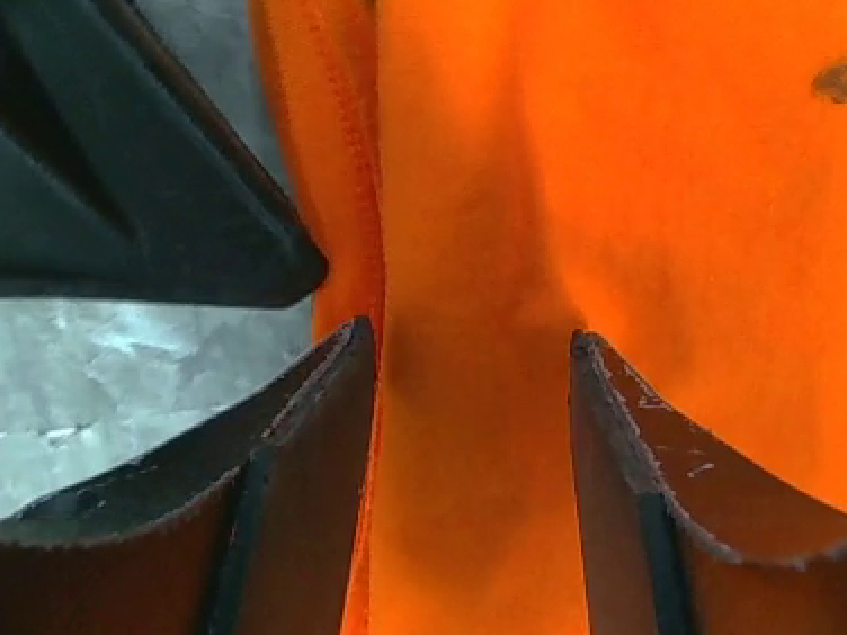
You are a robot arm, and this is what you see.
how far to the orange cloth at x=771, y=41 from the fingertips Roughly 7.2 centimetres
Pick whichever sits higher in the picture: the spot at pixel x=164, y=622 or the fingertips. The fingertips
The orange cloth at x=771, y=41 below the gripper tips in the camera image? No
